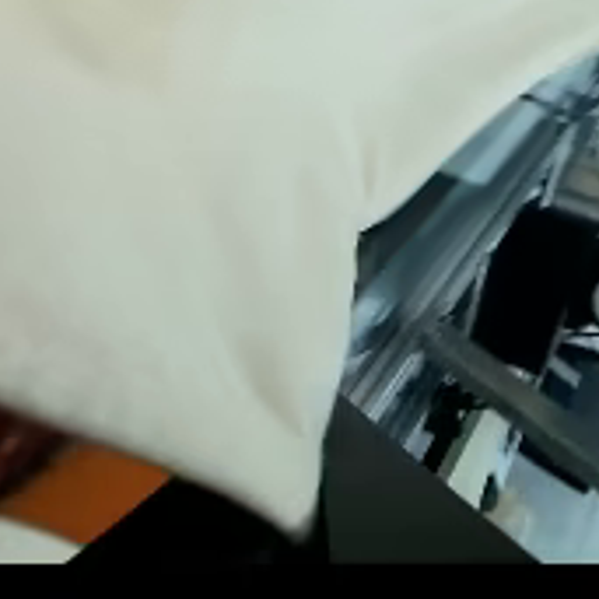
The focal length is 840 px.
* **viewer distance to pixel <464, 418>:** 84.4 cm.
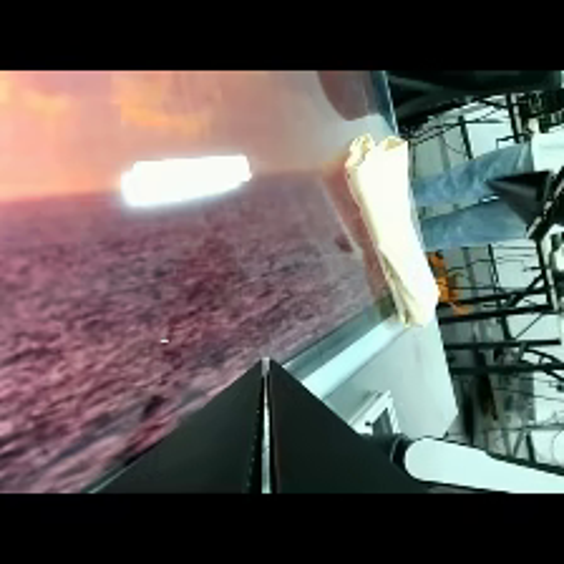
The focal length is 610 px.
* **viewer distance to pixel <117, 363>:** 51.4 cm.
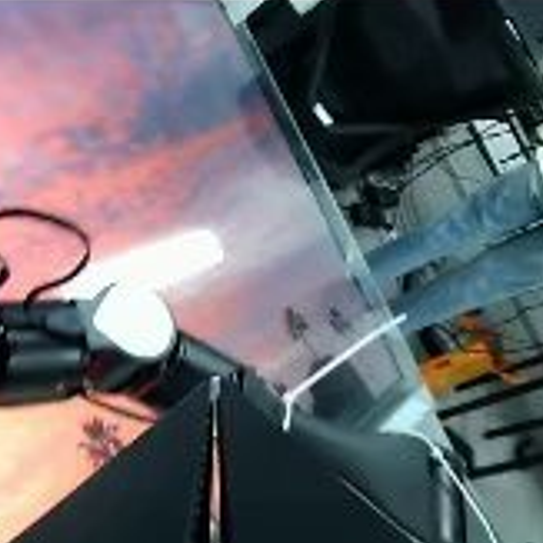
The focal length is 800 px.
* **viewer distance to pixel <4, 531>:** 61.9 cm.
